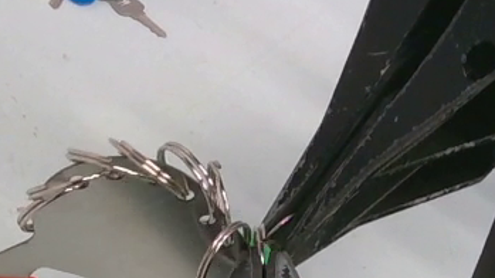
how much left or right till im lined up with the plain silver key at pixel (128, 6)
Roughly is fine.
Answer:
About 0.11 metres to the left, I think.
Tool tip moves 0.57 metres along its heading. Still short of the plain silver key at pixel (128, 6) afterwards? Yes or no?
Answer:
No.
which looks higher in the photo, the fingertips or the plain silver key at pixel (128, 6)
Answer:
The plain silver key at pixel (128, 6) is higher in the photo.
